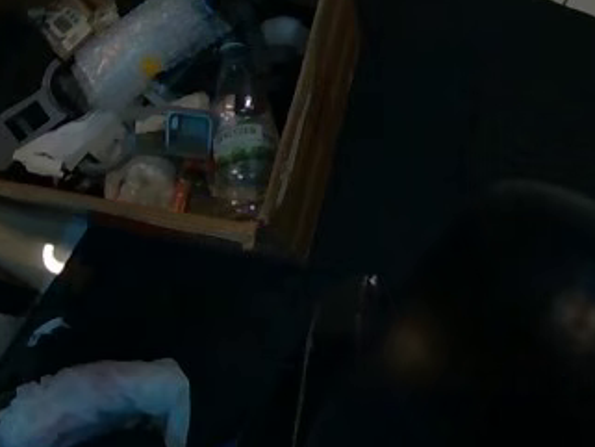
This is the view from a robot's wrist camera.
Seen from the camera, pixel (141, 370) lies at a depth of 62.6cm.
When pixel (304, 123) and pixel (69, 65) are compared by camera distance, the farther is pixel (69, 65).
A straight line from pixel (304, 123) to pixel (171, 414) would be 26.4cm long.
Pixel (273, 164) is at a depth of 61.6cm.
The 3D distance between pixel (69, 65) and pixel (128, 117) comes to 8.1cm.
